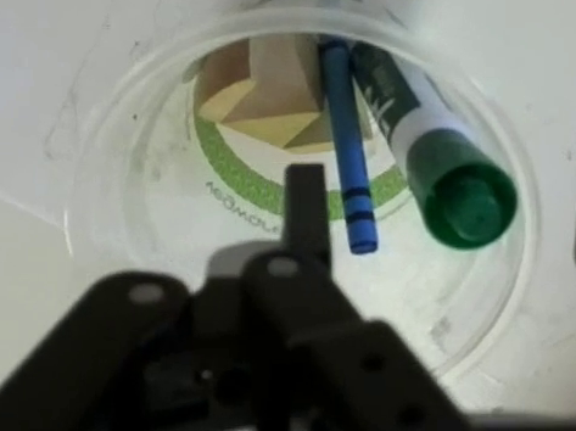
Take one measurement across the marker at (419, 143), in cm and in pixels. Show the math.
Physical span ≈ 1.7 cm
Edges: (393, 157), (463, 123)
Apparent span = √((463 − 393)² + (157 − 123)²) = 78 px
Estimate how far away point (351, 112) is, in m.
0.236
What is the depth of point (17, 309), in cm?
59.0
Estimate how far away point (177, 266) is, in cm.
31.4
